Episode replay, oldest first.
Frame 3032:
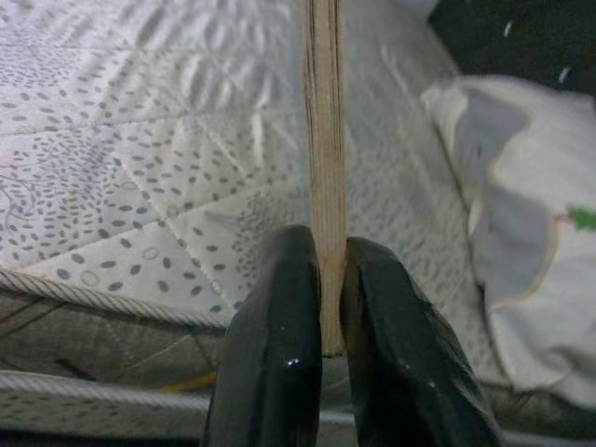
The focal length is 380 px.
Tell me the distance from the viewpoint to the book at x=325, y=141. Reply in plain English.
Looking through the camera, the book at x=325, y=141 is about 94 millimeters away.
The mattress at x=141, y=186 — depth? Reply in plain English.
The distance between the lens and the mattress at x=141, y=186 is 289 millimeters.
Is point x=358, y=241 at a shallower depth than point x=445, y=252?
Yes.
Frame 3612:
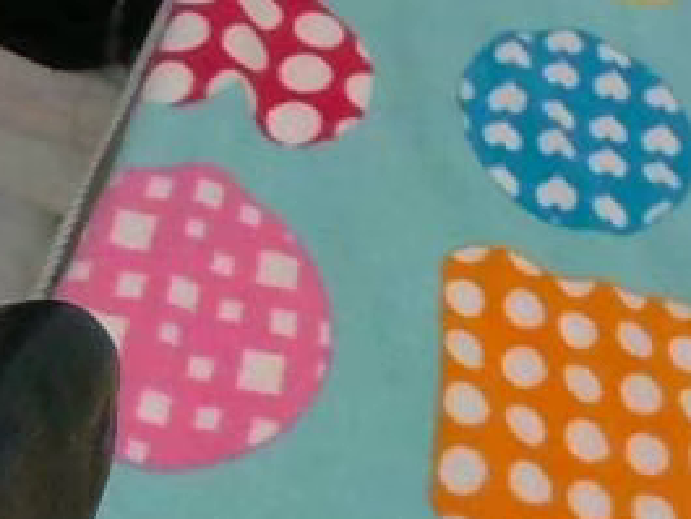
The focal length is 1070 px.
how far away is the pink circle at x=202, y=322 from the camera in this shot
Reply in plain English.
The pink circle at x=202, y=322 has a depth from the camera of 418 millimeters.
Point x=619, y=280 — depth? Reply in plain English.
The camera depth at point x=619, y=280 is 482 millimeters.
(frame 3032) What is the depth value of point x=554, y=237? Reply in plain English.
From the lens, point x=554, y=237 is about 407 millimeters away.
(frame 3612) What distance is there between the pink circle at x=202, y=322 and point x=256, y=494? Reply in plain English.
Going straight from the pink circle at x=202, y=322 to point x=256, y=494 covers 75 millimeters.
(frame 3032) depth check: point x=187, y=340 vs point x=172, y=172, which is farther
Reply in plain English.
Of the two, point x=187, y=340 and point x=172, y=172, the farther is point x=172, y=172.
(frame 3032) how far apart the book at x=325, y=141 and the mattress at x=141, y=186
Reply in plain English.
The distance of the book at x=325, y=141 from the mattress at x=141, y=186 is about 234 millimeters.
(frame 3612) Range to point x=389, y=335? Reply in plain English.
The camera is separated from point x=389, y=335 by 435 millimeters.
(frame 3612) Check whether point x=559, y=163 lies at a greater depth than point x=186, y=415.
Yes.
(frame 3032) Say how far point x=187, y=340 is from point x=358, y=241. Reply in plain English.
The 3D distance between point x=187, y=340 and point x=358, y=241 comes to 195 millimeters.
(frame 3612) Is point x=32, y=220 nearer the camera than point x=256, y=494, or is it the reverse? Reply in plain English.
When point x=32, y=220 and point x=256, y=494 are compared by distance to the camera, the closer is point x=256, y=494.
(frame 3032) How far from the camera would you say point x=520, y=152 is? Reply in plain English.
From where the picture was taken, point x=520, y=152 is about 506 millimeters away.
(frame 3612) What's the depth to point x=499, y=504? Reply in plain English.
Point x=499, y=504 sits 399 millimeters from the camera.
